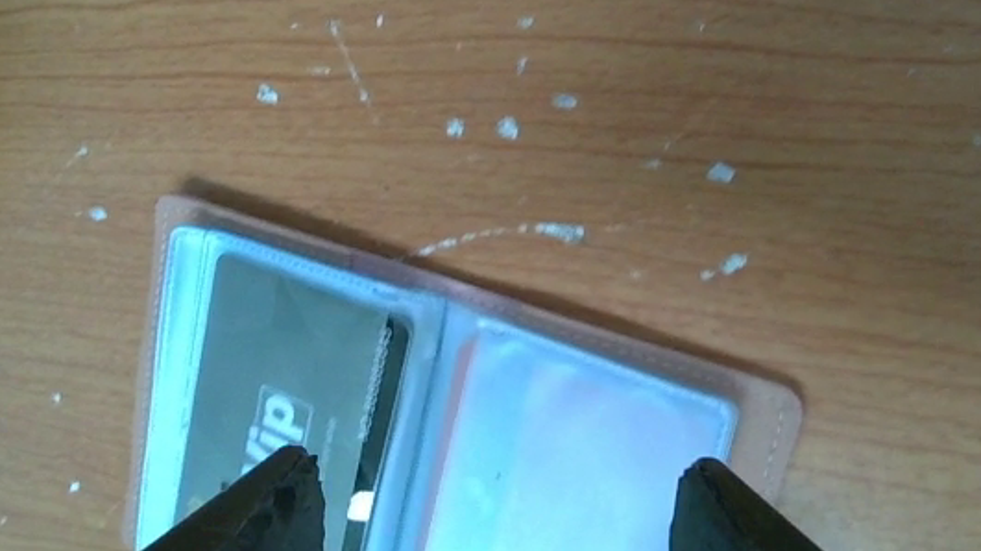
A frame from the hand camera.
**Question:** The card holder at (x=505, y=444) — depth, in centimetres? A rough figure will do.
**Answer:** 15 cm

